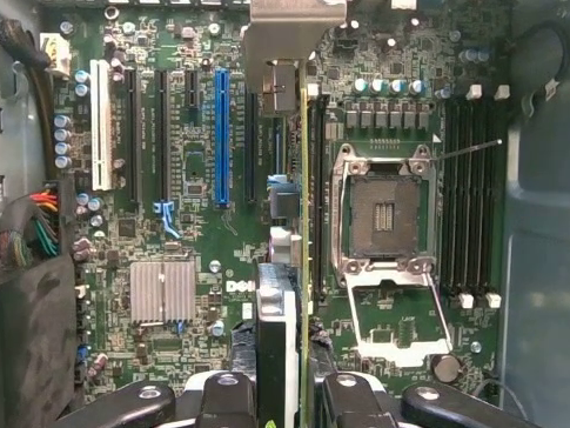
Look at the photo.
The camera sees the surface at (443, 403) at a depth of 0.099m.
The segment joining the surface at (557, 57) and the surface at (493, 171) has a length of 0.086m.
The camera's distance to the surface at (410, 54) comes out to 0.330m.
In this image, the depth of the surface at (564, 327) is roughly 0.292m.
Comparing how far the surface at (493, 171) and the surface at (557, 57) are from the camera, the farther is the surface at (493, 171).
